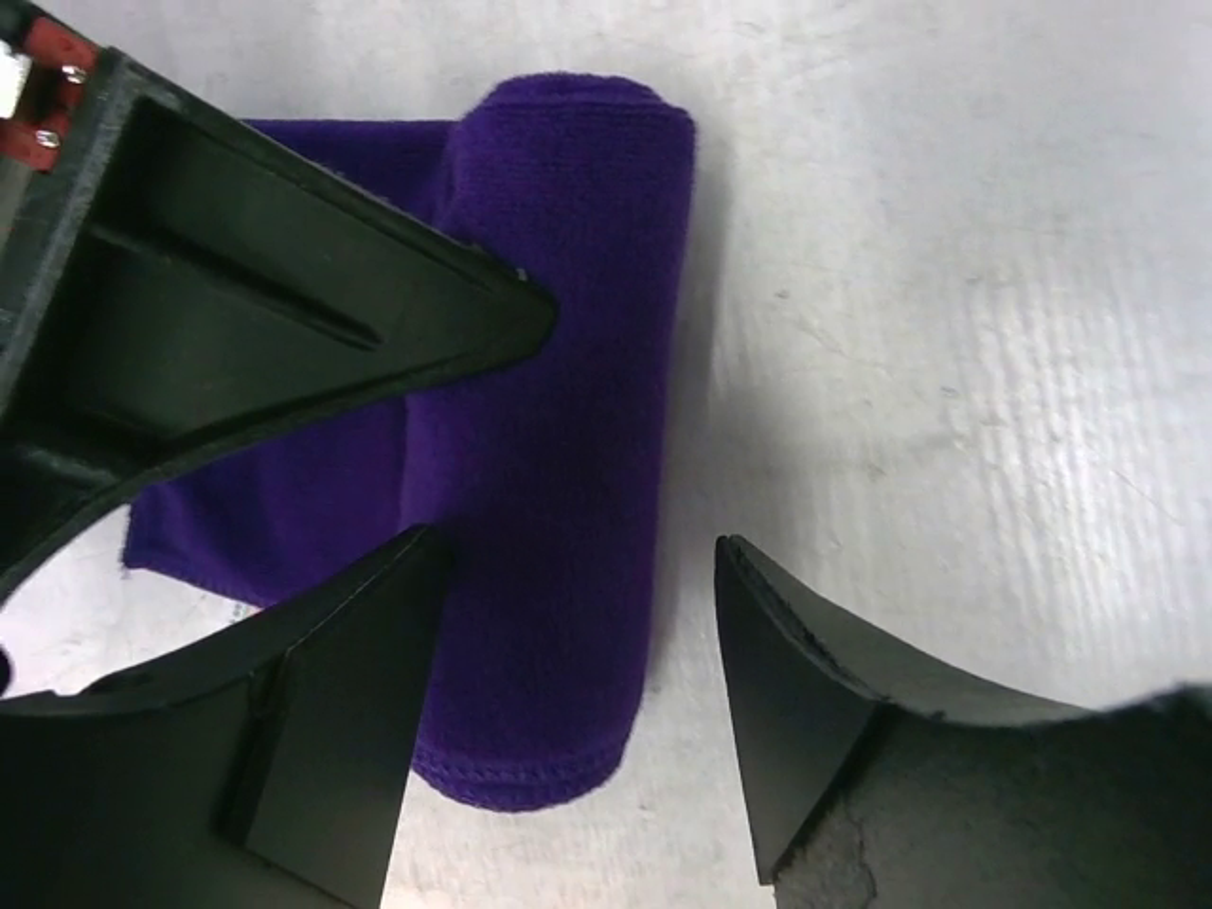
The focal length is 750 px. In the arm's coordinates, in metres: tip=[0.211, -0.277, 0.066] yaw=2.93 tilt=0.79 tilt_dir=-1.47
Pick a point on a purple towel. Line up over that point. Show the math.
Purple towel: at (533, 459)
Going straight down, the gripper lands at: (589, 540)
Error right in the picture ≈ -0.011 m
Error up in the picture ≈ 0.017 m
Picture right, in the arm's axes = (cos(yaw), sin(yaw)) = (cos(2.93), sin(2.93)) = (-0.978, 0.210)
Picture up, in the arm's axes = (-sin(yaw), cos(yaw)) = (-0.210, -0.978)
Move = error right × picture right + error up × picture up = -0.011 × (-0.978, 0.210) + 0.017 × (-0.210, -0.978) = (0.007, -0.019) m
Target = tip + move = (0.211, -0.277) + (0.007, -0.019) = (0.218, -0.296) m
Distance to move = √(0.007² + (-0.019)²) = 0.02025 m
Lined up before moving (within 0.02 m)? 0.02025 ≥ 0.02, so no
